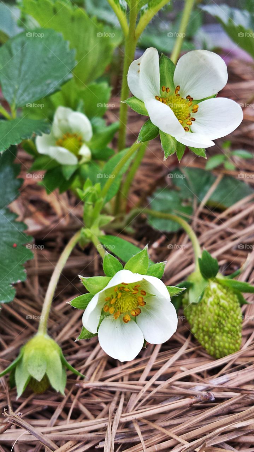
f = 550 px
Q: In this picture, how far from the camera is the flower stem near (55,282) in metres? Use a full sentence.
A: The camera sees the flower stem near (55,282) at a depth of 0.159 meters.
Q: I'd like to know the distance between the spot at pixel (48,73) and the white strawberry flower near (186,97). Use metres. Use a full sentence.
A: Between the spot at pixel (48,73) and the white strawberry flower near (186,97), the distance is 0.050 meters.
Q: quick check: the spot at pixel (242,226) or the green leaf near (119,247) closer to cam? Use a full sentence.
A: Between the spot at pixel (242,226) and the green leaf near (119,247), the lens is nearest to the green leaf near (119,247).
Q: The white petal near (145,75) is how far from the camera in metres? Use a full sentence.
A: The white petal near (145,75) sits 0.135 meters from the camera.
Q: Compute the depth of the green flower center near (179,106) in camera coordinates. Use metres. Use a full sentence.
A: The green flower center near (179,106) appears at a camera distance of 0.148 meters.
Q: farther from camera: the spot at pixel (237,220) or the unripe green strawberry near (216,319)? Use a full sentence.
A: Between the spot at pixel (237,220) and the unripe green strawberry near (216,319), the more distant from the lens is the spot at pixel (237,220).
